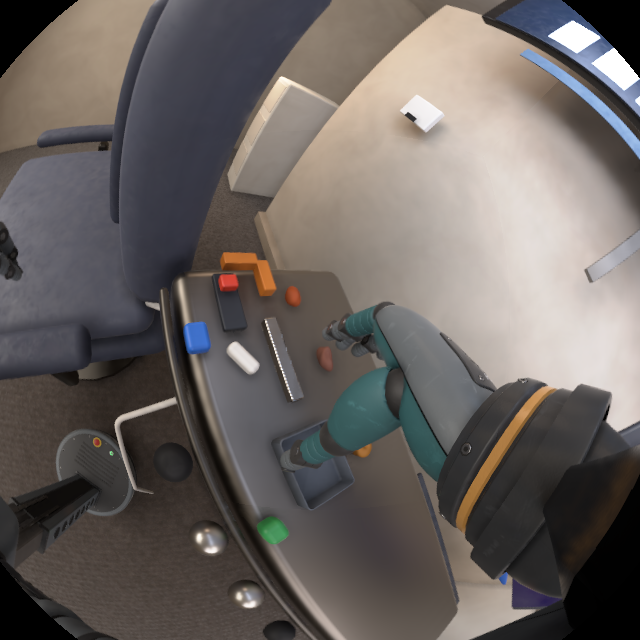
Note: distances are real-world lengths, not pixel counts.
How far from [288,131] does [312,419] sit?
2379 mm

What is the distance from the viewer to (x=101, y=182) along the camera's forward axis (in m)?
0.595

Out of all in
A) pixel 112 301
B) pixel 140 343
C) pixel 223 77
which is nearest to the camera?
pixel 223 77

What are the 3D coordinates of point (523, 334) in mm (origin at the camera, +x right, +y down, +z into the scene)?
(850, 61, 758)

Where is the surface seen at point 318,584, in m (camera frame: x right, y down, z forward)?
(-0.003, 0.548, 0.283)

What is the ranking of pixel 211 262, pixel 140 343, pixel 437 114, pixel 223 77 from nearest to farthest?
1. pixel 223 77
2. pixel 140 343
3. pixel 437 114
4. pixel 211 262

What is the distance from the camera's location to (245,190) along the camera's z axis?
7.522 ft

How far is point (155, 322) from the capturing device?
2.270 ft

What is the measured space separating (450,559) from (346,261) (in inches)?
90.23

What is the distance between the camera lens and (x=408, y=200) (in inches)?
43.28

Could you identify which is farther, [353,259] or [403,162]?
[353,259]

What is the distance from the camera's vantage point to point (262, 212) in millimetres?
2171

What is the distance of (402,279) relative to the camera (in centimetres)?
120.2

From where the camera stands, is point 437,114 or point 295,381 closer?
point 295,381

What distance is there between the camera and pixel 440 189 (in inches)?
37.57

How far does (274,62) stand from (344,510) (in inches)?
31.82

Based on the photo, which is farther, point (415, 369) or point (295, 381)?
point (295, 381)

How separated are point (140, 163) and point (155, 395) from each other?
131.9cm

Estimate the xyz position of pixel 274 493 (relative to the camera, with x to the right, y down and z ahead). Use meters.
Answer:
(-0.083, 0.317, 0.358)

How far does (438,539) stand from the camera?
518 mm

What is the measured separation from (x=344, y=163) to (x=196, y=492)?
7.370ft

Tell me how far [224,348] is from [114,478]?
3.475ft

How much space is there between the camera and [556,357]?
640mm
